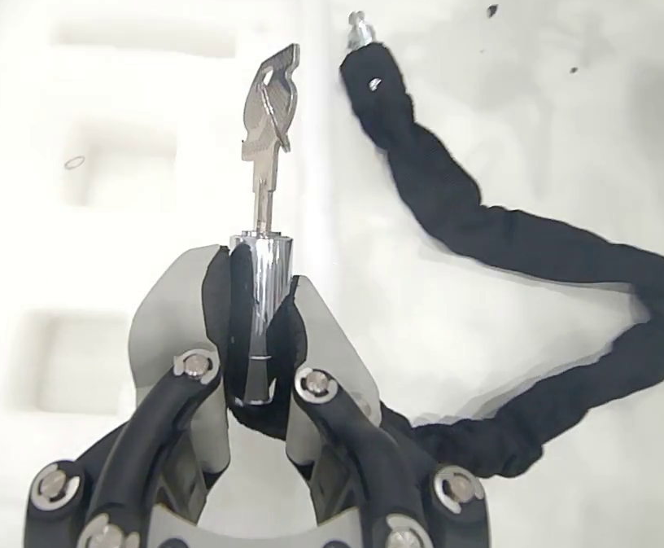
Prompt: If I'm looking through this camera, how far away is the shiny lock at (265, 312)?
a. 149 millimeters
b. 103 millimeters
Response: b.

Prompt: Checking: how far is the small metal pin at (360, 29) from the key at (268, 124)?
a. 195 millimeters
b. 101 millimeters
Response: a.

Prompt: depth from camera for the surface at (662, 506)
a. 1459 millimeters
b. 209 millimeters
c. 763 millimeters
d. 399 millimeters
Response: b.

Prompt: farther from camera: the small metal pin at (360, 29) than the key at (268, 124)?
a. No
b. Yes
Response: b.

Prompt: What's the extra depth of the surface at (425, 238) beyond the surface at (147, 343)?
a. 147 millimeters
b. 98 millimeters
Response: a.

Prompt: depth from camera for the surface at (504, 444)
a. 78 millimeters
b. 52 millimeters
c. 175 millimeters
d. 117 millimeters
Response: c.

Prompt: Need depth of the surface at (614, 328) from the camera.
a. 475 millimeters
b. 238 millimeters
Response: b.

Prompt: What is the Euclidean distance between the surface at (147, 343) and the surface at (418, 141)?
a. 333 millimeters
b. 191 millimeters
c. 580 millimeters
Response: b.

